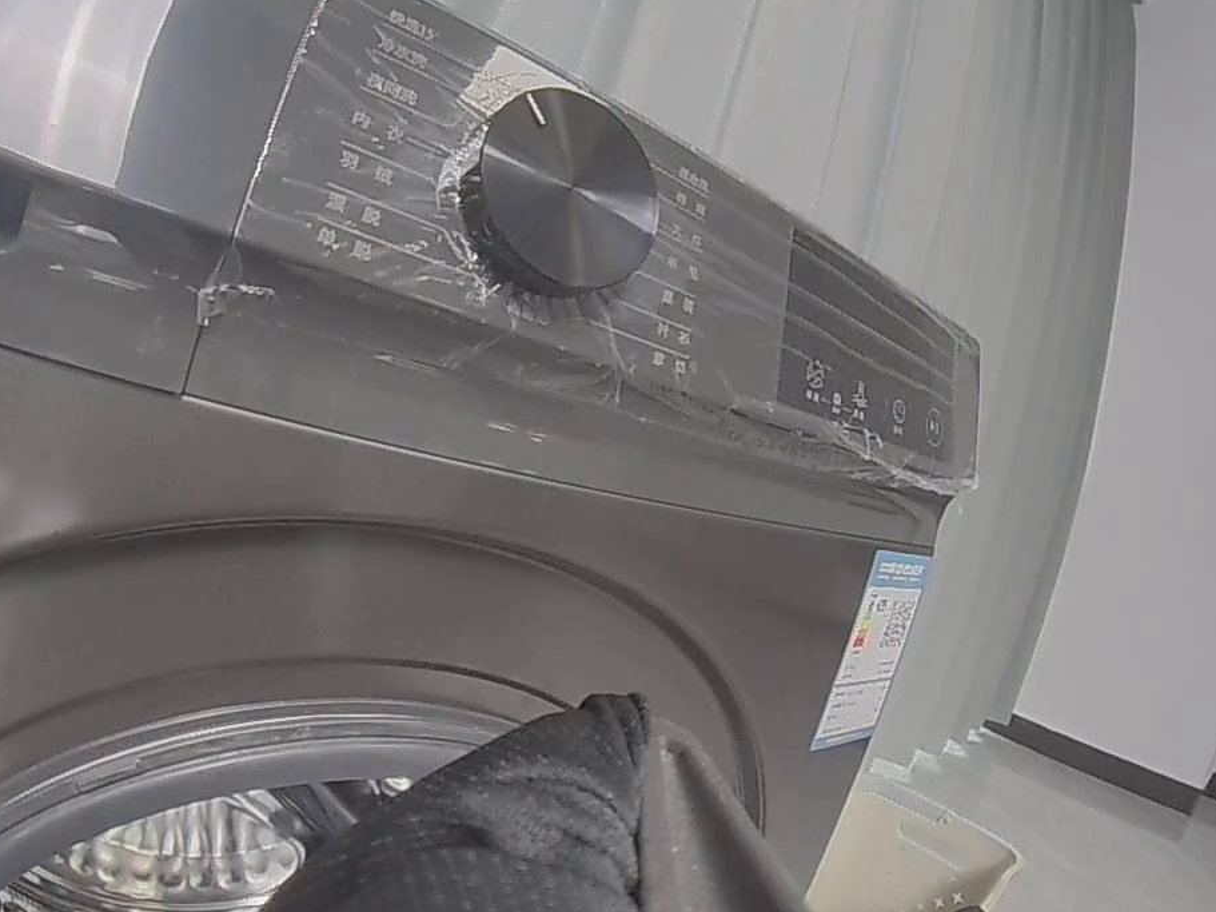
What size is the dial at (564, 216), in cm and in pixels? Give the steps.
Actual size ~ 5.9 cm
Opposite edges: (534, 91), (584, 293)
Apparent size = sqrt((584 - 534)**2 + (293 - 91)**2) = 208 px
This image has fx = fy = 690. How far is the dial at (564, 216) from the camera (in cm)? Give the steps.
Distance from the camera = focal length * actual size / apparent size = 690 * 5.9 / 208 = 19.6 cm
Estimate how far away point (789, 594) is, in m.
0.290
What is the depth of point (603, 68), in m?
0.844
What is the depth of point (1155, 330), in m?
1.977
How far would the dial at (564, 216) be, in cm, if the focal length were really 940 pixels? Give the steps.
Distance from the camera = focal length * actual size / apparent size = 940 * 5.9 / 208 = 26.7 cm
